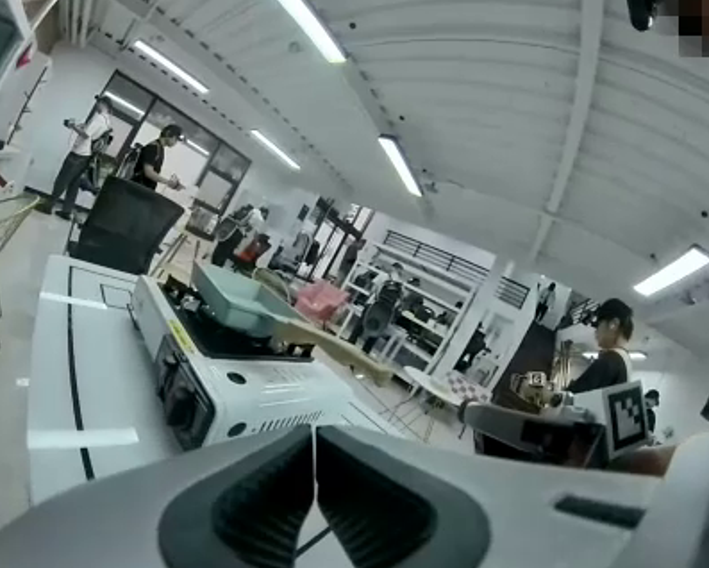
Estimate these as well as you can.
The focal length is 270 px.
Of the stove @ [234, 383] and the point at [211, 217], the camera is farther from the point at [211, 217].
The distance from the camera to the point at [291, 74] is 2.72 m.
distance from the point at [145, 245] to the point at [291, 74] is roughly 2.72 m
Of the point at [420, 188] and the point at [327, 211], the one with the larger depth is the point at [327, 211].
From the viewpoint of this photo, the point at [145, 245] is 1.33 m away.
